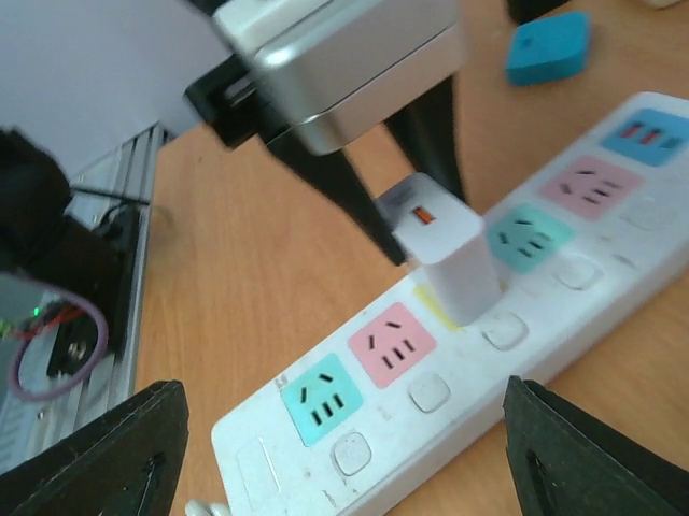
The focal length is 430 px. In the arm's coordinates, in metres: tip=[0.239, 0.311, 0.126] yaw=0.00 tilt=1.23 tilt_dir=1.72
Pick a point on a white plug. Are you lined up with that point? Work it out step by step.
White plug: at (441, 233)
Going straight down, the gripper lands at: (452, 515)
Error right in the picture ≈ 0.026 m (measured parallel to the ground, though from here the point appears left of the landing spot)
Error up in the picture ≈ 0.077 m
Picture right, in the arm's axes = (cos(yaw), sin(yaw)) = (cos(0.00), sin(0.00)) = (1.000, 0.000)
Picture up, in the arm's axes = (-sin(yaw), cos(yaw)) = (0.000, 1.000)
Move = error right · picture right + error up · picture up = 0.026 · (1.000, 0.000) + 0.077 · (0.000, 1.000) = (0.026, 0.077) m
Target = tip + move = (0.239, 0.311) + (0.026, 0.077) = (0.265, 0.388) m
Length of the move = √(0.026² + 0.077²) = 0.081 m
Lined up (within 0.02 m)? 0.081 ≥ 0.02, so no
